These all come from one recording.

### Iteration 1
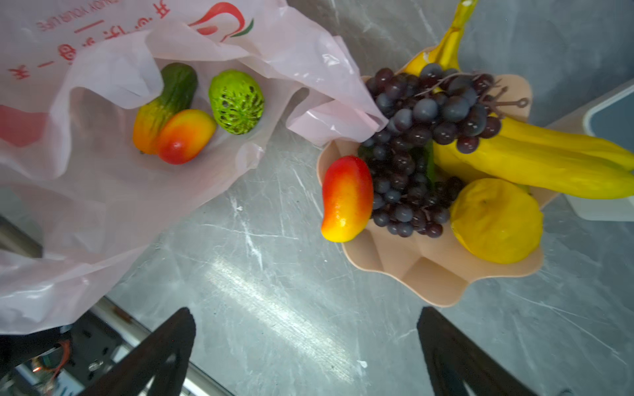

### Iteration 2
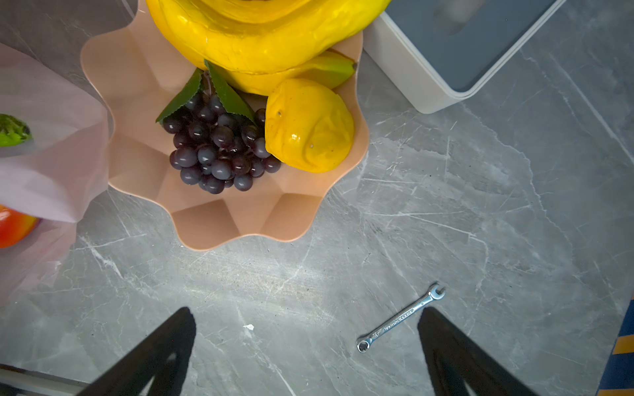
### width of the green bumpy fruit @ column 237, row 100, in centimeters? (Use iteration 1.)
roughly 6.3 centimeters

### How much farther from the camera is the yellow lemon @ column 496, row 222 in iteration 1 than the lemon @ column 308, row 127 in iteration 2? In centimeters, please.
3.0 centimeters

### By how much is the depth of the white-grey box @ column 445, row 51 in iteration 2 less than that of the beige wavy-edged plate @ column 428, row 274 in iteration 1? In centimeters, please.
4.2 centimeters

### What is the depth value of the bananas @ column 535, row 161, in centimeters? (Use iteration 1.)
roughly 19.6 centimeters

